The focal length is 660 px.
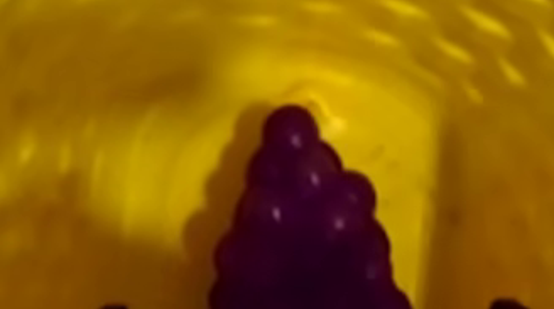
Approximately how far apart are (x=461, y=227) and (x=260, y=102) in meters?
0.089

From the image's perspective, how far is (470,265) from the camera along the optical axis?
0.228 m

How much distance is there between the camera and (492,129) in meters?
0.226

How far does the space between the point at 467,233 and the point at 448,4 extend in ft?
0.283

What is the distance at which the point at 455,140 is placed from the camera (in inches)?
9.56

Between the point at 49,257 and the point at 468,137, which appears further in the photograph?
the point at 468,137

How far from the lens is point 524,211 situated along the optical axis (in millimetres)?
206

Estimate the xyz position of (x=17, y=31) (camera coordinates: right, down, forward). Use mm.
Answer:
(-69, -33, 162)

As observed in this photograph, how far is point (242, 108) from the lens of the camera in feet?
0.813

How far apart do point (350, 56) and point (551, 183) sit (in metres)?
0.089

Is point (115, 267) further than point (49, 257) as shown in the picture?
Yes

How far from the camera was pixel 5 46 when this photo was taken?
0.525ft

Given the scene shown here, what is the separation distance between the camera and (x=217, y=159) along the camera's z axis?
245 millimetres

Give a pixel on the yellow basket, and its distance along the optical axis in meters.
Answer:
[65, 127], 0.205 meters

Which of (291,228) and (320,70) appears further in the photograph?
(320,70)

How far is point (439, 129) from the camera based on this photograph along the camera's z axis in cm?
24.7

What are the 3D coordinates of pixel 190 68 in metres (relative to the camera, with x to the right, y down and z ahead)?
(-0.032, -0.032, 0.239)

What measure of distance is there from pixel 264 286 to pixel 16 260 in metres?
0.075
